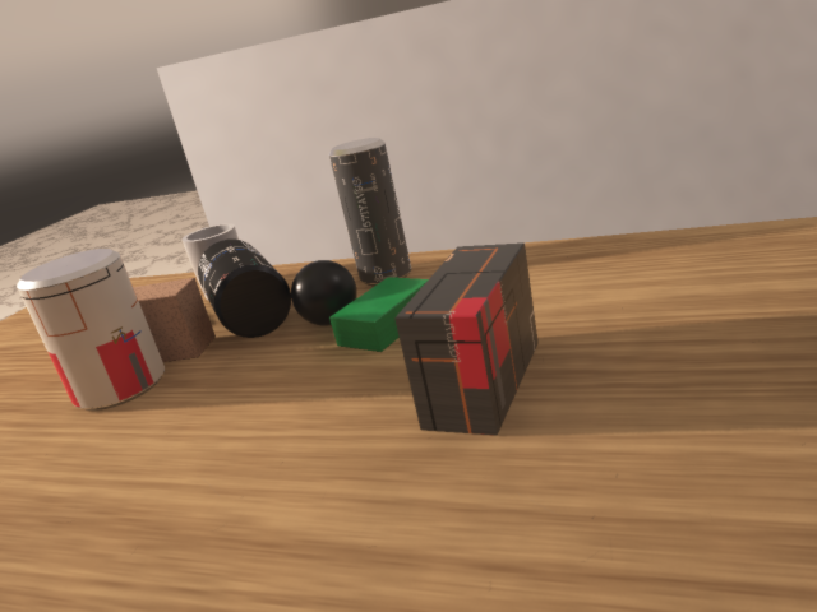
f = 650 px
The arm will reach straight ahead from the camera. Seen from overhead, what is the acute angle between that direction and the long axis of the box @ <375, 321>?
~39°

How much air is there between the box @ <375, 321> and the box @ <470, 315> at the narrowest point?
~6.5 centimetres

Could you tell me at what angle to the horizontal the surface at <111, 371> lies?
~90°

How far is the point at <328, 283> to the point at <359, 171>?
~11.5 centimetres

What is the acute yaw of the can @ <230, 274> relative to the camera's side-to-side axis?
~65°

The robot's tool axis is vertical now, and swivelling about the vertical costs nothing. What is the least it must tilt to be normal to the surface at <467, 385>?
~90°

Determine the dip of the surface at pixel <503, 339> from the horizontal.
~90°

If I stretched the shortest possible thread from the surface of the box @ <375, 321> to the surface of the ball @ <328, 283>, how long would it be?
~0.9 centimetres

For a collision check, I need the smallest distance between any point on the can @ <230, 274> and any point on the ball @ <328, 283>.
~0.5 centimetres

